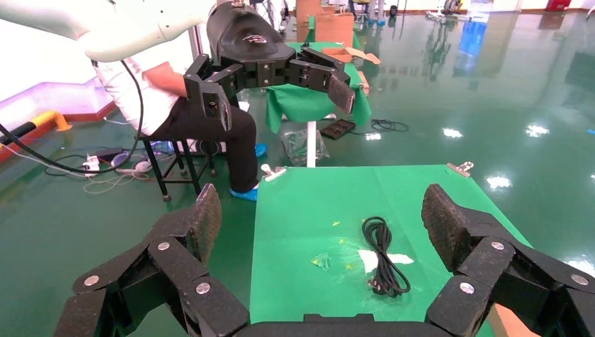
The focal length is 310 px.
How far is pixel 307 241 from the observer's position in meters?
0.703

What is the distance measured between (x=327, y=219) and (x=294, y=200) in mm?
112

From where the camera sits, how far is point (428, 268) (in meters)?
0.631

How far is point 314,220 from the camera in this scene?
759 millimetres

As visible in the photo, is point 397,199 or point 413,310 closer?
point 413,310

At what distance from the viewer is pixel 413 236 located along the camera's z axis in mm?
712

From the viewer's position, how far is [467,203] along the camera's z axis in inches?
32.05

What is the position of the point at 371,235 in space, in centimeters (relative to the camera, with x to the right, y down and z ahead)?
(16.7, 15.1, 70.5)

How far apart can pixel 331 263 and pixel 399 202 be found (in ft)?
0.910

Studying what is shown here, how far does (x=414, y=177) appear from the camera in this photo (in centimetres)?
91.9

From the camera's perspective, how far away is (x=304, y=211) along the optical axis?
0.791 meters

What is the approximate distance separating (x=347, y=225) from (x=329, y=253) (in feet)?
0.325

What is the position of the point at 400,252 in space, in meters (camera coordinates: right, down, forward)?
(0.222, 0.181, 0.670)

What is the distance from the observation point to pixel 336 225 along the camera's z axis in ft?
2.440

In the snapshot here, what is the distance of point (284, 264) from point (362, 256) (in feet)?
0.549

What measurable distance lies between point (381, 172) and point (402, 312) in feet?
1.513

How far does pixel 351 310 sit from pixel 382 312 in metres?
0.055

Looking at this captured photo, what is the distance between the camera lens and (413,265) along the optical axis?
63.8 centimetres

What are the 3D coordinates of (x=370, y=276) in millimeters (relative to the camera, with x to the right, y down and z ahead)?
(146, 215, 620)
